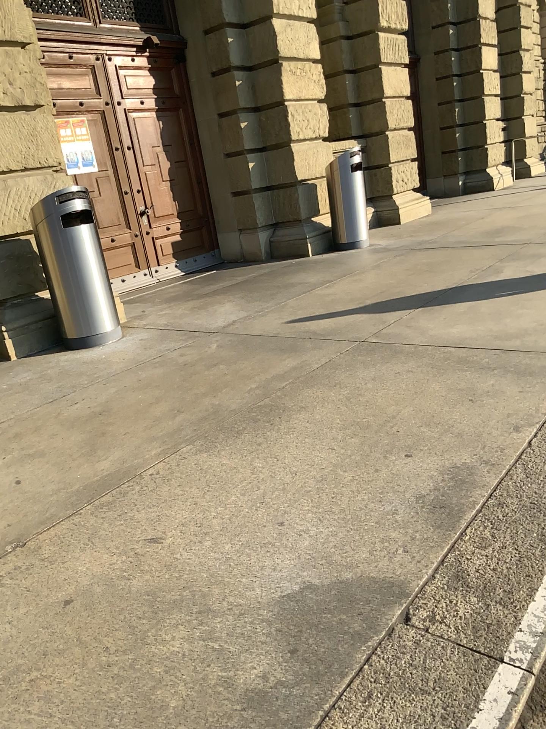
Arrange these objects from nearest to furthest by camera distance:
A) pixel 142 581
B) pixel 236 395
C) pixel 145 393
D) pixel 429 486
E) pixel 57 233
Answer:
pixel 142 581, pixel 429 486, pixel 236 395, pixel 145 393, pixel 57 233

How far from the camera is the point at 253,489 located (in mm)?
2352

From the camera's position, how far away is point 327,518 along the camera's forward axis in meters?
2.09

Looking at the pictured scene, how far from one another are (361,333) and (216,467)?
1.86 m

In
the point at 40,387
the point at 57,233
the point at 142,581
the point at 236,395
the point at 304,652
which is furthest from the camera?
the point at 57,233

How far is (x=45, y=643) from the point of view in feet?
5.60

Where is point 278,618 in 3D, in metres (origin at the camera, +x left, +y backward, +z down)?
(-0.02, -1.66, 0.72)

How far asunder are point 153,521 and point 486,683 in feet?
4.21

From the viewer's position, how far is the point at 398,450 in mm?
2484

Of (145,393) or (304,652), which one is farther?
(145,393)

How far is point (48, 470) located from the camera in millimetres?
2807

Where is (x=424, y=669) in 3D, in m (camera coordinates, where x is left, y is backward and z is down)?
(-0.36, -1.42, 0.74)

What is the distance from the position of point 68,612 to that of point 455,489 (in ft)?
4.39

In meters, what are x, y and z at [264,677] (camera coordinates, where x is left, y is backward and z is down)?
(0.02, -1.48, 0.79)

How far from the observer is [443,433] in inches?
101

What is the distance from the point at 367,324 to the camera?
14.0ft

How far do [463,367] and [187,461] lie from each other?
1576 mm

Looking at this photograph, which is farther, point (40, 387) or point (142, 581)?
point (40, 387)

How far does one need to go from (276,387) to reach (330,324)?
3.90 ft

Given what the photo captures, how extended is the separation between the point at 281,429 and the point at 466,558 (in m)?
1.20

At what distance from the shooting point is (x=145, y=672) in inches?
61.2

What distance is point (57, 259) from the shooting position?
4.86 metres

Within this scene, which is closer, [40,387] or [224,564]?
[224,564]
